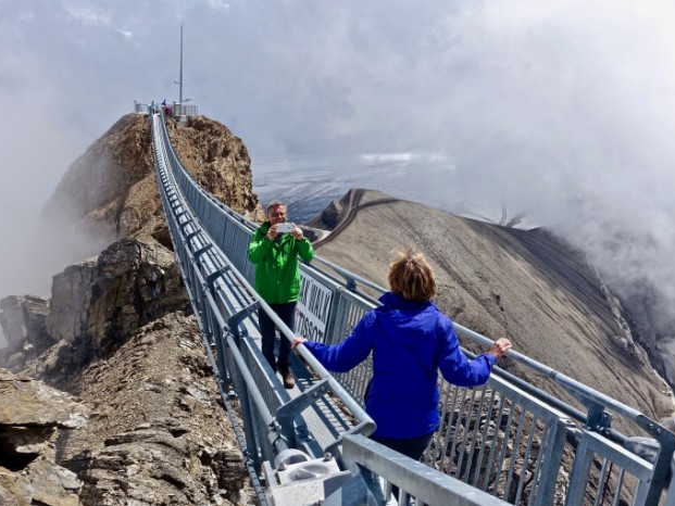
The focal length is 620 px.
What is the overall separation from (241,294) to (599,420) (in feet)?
16.8

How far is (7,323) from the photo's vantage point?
26.5 metres

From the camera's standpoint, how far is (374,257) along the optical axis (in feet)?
226

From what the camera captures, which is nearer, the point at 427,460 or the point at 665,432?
the point at 665,432

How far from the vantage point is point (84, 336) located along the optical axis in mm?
16608

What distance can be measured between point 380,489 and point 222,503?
6343mm

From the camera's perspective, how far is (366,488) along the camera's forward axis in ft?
7.85

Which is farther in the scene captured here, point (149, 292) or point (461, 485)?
point (149, 292)

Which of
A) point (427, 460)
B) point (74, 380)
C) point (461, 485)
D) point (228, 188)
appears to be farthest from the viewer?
point (228, 188)

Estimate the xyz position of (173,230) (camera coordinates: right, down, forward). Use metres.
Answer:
(-3.91, -0.53, 14.74)

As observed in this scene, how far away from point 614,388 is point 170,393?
2988 inches

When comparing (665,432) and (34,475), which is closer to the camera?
(665,432)

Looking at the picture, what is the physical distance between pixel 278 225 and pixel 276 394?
2.21 metres

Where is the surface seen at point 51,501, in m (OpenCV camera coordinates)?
(-2.94, 2.55, 6.32)

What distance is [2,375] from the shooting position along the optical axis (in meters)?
8.81

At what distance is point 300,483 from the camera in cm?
251

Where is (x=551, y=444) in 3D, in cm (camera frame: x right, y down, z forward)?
(127, 114, 372)

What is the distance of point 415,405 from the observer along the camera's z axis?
3.53 meters

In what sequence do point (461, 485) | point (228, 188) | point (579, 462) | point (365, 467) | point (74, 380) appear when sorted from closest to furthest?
point (461, 485)
point (365, 467)
point (579, 462)
point (74, 380)
point (228, 188)

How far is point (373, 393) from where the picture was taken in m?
3.58

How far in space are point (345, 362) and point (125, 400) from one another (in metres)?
7.77

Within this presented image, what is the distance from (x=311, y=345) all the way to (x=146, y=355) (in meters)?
9.21

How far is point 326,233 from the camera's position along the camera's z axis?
78.4 metres
